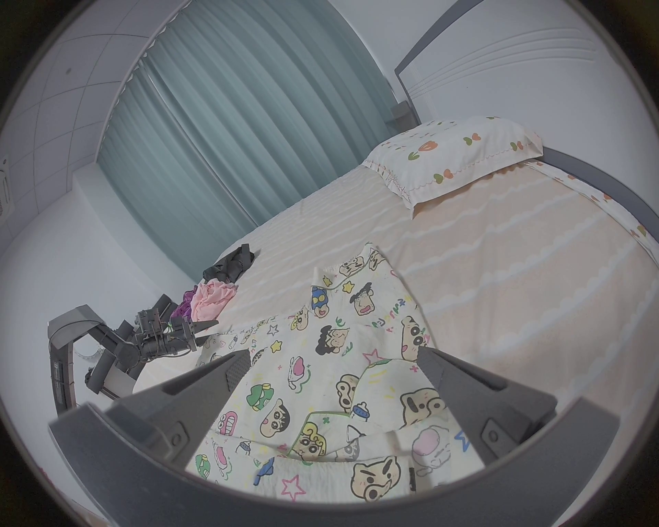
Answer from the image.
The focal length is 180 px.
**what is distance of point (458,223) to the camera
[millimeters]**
About 264 mm.

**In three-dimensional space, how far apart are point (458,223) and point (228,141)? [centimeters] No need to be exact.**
I get 175 cm.

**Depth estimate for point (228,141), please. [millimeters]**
I'd estimate 1216 mm.

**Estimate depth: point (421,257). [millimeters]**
Somewhere near 261 mm.

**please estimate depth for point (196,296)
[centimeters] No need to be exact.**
Approximately 54 cm.

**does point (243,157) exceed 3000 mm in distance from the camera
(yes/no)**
No.

